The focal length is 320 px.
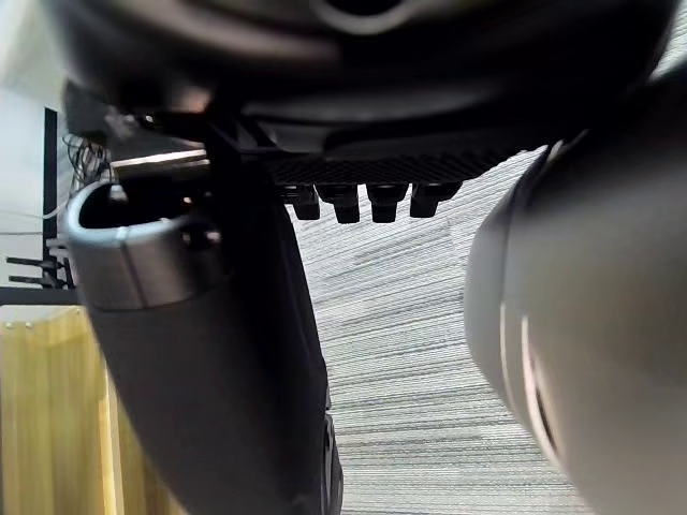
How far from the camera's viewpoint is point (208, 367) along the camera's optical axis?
1.97 inches

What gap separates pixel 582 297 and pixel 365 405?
641 millimetres

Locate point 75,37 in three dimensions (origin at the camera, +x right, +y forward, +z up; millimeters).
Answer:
(-33, 38, 27)

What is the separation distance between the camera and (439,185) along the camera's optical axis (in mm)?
92

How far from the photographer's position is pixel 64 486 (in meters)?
0.523

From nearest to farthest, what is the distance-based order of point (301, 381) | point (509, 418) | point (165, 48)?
point (165, 48) < point (301, 381) < point (509, 418)

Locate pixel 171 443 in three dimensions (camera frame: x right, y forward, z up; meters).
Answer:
(-0.030, 0.054, -0.031)

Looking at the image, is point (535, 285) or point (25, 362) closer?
point (535, 285)

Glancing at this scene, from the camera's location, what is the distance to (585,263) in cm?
6.0

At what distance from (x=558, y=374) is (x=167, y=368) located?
74 millimetres

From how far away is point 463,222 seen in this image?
0.588 meters

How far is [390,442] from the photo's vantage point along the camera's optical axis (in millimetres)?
608

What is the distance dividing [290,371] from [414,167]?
48 mm

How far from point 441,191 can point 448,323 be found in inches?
20.44

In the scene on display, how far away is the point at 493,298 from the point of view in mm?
89

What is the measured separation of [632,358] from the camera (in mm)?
54

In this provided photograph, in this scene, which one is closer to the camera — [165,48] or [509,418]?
[165,48]

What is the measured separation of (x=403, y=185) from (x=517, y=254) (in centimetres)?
3.5

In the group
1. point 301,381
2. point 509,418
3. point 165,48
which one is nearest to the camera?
point 165,48

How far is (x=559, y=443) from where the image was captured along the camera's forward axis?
71 millimetres

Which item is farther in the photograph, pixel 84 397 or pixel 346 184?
pixel 84 397

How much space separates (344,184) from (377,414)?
633 mm

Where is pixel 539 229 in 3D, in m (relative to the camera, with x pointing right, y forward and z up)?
(0.041, 0.071, 0.007)
